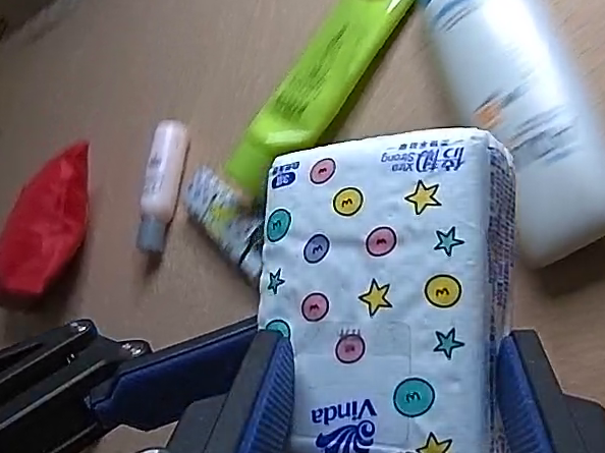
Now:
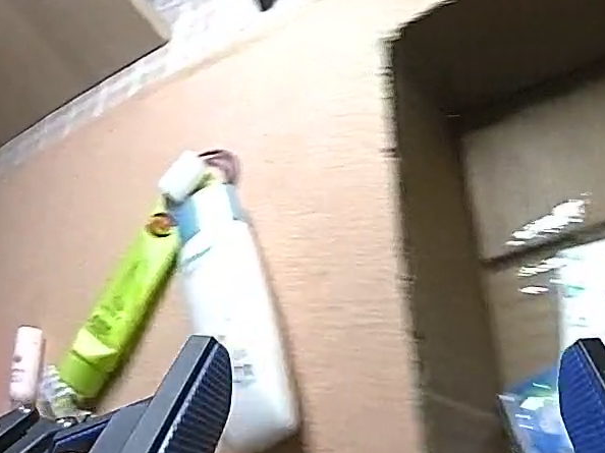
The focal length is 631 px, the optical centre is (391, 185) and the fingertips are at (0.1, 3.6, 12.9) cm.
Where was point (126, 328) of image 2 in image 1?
[328, 106]
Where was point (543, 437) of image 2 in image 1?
out of view
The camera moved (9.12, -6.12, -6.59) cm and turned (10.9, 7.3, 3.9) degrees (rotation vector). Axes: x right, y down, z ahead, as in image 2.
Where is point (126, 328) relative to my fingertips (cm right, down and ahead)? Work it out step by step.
Same point in image 1: (328, 106)
Lens distortion: too large to triangulate
Depth by eye ≈ 33.6 cm
Right of the camera ≈ -15.3 cm
Down from the camera ≈ 8.3 cm
Offset = (right, down, depth) - fingertips = (-15.3, 8.3, 33.6) - (0.1, 3.6, 12.9) = (-15.4, 4.7, 20.7) cm
Would closing now pinch that exact spot? no
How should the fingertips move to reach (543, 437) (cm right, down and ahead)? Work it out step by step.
Same point in image 1: out of view, so can't triangulate
Depth by eye ≈ 19.6 cm
Right of the camera ≈ 5.1 cm
Down from the camera ≈ 8.5 cm
Offset = (right, down, depth) - fingertips = (5.1, 8.5, 19.6) - (0.1, 3.6, 12.9) = (5.0, 4.9, 6.7) cm
Would closing now pinch that exact spot? no
